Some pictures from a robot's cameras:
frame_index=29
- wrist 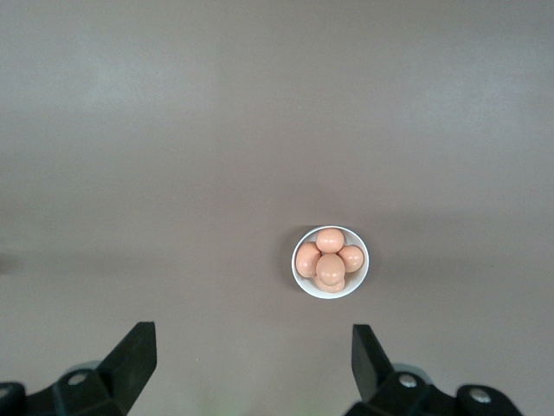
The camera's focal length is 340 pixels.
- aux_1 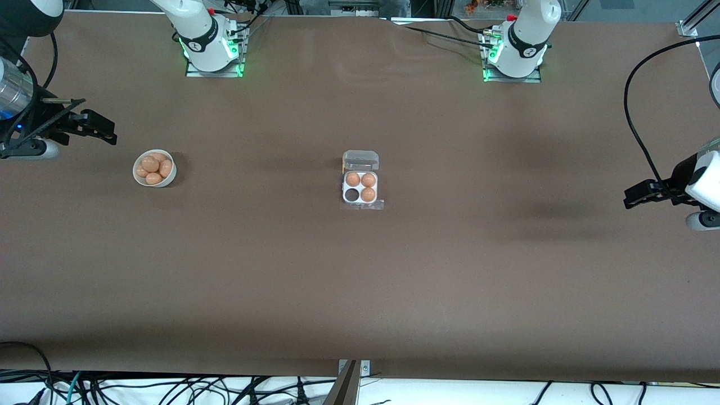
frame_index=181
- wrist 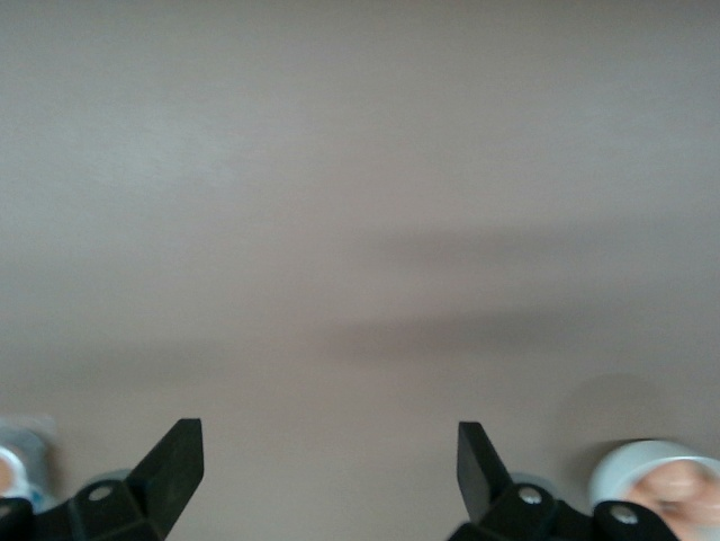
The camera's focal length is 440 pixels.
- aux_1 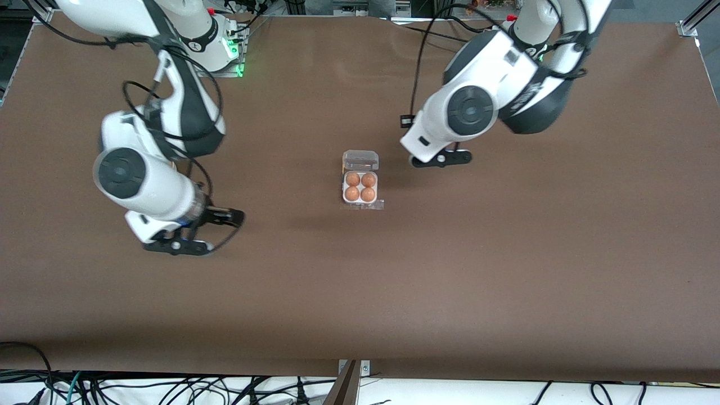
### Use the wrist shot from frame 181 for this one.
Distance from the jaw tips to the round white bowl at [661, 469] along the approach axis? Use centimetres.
Around 19.0 centimeters forward.

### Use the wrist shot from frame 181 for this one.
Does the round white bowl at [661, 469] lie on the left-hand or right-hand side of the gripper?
Going by the photo, right.

